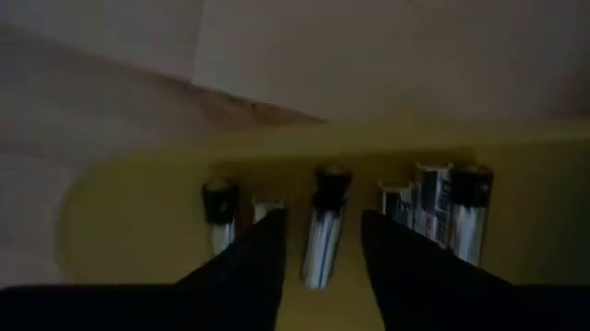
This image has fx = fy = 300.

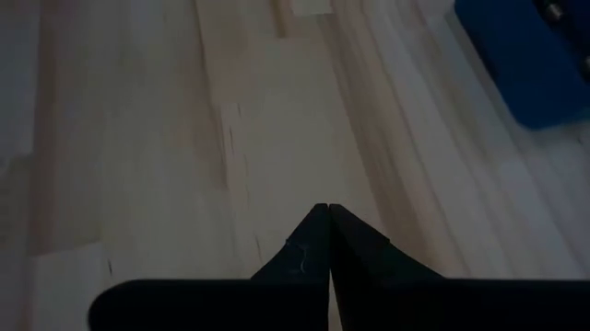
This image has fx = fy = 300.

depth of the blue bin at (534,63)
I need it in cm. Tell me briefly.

Approximately 25.1 centimetres.

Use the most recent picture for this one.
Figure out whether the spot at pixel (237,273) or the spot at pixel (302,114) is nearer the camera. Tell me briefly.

The spot at pixel (237,273), by the look of it.

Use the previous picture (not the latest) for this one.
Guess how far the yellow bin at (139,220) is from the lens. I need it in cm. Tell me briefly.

Depth: 13.1 centimetres.

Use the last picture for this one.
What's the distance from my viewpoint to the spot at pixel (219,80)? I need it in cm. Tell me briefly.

26.5 centimetres, roughly.

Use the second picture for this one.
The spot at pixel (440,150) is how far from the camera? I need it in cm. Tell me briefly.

That's 26.1 centimetres.

